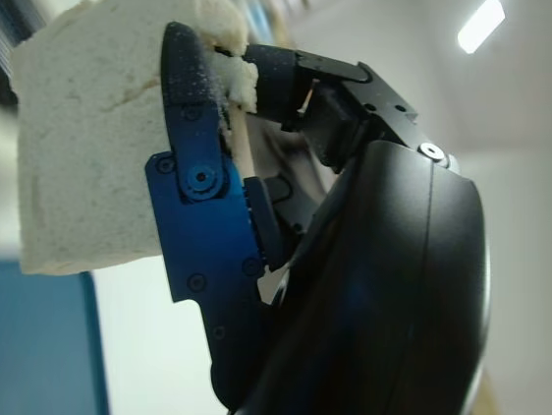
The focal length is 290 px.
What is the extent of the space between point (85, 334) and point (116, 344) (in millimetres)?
41

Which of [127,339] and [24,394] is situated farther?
[127,339]

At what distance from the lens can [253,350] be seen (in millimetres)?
67

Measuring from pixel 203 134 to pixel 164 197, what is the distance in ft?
0.060

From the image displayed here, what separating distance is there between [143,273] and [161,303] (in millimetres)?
51

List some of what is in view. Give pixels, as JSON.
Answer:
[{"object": "bread", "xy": [93, 137]}]

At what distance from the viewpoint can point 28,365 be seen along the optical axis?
10.62 inches

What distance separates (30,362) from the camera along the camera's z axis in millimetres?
272

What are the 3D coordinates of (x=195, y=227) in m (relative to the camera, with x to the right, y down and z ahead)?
(-0.019, 0.005, 0.072)

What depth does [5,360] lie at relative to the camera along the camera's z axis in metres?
0.255

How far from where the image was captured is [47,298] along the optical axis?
11.92 inches

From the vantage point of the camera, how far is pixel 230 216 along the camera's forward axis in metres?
0.072

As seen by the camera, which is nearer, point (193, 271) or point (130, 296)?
point (193, 271)

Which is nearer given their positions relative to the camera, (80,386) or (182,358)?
(80,386)

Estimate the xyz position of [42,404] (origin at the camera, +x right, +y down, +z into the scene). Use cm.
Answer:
(-21.8, 18.4, 26.8)

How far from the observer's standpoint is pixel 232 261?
71mm

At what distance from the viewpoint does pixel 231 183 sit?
7.4 centimetres

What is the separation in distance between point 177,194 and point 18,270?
12.59 inches
